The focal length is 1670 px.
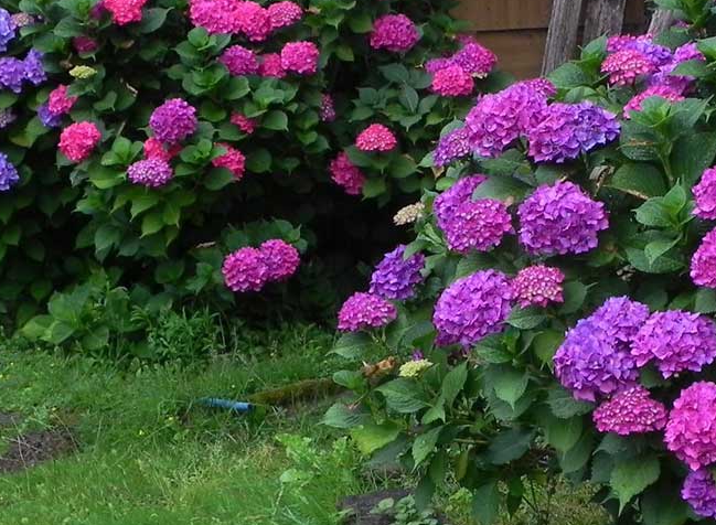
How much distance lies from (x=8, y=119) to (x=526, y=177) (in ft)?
10.8

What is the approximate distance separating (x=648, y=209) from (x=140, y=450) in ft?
8.97

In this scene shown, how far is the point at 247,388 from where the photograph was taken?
6.02 meters

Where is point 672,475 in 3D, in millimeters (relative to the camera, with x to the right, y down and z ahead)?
(644, 439, 3387)

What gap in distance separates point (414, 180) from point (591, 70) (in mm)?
2528

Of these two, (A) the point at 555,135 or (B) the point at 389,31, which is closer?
(A) the point at 555,135

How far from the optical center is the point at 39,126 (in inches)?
255

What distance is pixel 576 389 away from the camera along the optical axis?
333 centimetres

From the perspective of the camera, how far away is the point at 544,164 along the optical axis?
3670mm

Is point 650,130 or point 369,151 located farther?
point 369,151

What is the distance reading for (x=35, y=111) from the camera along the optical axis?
21.7ft

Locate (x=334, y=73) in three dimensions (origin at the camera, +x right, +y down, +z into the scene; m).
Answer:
(-0.09, -0.76, 6.76)

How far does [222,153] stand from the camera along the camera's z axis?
20.3 feet

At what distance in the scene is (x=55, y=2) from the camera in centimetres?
649

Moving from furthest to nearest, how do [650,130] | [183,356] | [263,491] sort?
[183,356]
[263,491]
[650,130]

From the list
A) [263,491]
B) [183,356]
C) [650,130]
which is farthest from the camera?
[183,356]

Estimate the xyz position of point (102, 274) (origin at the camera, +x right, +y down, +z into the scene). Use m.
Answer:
(-0.97, 0.04, 6.51)

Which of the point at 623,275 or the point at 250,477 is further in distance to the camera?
the point at 250,477

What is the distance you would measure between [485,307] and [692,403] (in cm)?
60

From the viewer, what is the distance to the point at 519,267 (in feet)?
12.3

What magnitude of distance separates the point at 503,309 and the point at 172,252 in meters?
3.10

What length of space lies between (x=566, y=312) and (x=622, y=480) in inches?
16.1

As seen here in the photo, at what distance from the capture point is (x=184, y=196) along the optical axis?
6.21 meters
